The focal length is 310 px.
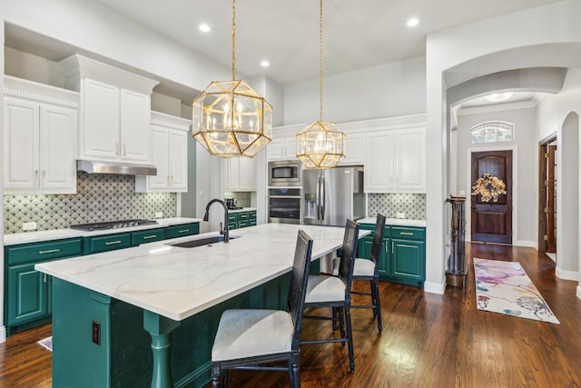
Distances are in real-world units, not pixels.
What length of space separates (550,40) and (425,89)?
1.68m

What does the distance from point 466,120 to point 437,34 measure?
431cm

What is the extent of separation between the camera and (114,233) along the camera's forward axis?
356cm

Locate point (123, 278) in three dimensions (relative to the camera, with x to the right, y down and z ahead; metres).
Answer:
(-0.88, 0.44, 1.63)

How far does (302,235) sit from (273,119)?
14.6 ft

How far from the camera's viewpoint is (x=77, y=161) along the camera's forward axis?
3.57m

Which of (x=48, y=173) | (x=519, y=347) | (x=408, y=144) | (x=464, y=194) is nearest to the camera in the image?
(x=519, y=347)

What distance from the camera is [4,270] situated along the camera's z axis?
2.80 metres

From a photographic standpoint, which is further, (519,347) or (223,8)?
(223,8)

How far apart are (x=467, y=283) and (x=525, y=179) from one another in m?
4.08

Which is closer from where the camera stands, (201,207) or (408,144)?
(408,144)

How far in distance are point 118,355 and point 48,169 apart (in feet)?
8.62

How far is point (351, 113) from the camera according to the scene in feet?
18.1

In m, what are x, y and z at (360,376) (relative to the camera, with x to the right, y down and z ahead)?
(0.51, 1.33, 2.25)

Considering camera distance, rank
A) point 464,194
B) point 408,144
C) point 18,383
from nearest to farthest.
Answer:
1. point 18,383
2. point 408,144
3. point 464,194

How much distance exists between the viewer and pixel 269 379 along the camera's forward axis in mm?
2221

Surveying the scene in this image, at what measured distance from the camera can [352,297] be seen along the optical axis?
3855mm

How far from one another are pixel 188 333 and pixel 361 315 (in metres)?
2.00

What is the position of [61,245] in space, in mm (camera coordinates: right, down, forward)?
(-2325, 525, 3135)

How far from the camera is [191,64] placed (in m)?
4.56

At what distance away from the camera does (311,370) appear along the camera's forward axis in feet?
7.63

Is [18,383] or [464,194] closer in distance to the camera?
[18,383]

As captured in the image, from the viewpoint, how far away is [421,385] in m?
2.15
